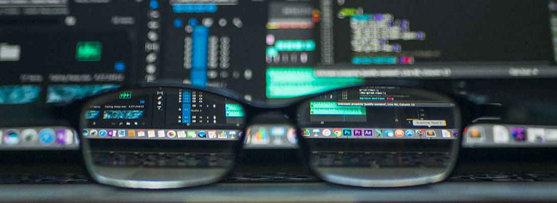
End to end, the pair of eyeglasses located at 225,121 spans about 132 millimetres.
